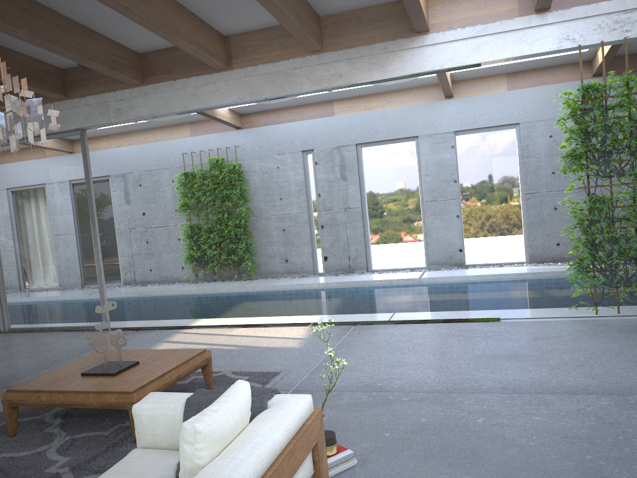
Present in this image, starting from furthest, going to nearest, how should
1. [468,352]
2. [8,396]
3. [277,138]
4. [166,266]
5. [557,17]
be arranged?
[166,266]
[277,138]
[557,17]
[468,352]
[8,396]

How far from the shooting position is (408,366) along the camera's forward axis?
15.4 feet

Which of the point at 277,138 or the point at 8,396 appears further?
the point at 277,138

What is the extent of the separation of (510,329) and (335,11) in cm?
385

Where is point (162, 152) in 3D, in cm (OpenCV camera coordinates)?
(-333, -184, 1178)

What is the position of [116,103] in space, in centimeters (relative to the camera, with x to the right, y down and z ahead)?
(-258, -174, 706)

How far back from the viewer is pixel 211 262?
1141 centimetres

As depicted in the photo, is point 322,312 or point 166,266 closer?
point 322,312

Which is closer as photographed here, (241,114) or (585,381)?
(585,381)

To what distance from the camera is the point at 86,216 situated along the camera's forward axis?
24.7 feet

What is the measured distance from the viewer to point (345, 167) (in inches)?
418

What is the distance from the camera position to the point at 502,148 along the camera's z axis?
980 cm

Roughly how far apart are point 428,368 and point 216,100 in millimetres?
4028

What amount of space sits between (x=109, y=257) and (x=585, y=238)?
403 inches

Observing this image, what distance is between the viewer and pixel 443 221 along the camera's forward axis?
10150 mm

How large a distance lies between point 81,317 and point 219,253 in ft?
12.9

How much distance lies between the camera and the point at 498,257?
32.8 ft

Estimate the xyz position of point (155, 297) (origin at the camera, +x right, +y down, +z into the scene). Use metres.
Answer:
(-3.15, 1.12, 10.67)

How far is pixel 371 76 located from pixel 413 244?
492 centimetres

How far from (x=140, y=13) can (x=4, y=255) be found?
191 inches

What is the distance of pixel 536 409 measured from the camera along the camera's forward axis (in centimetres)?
356

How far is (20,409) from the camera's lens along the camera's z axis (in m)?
4.51

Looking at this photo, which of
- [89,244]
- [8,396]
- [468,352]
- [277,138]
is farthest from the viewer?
[277,138]
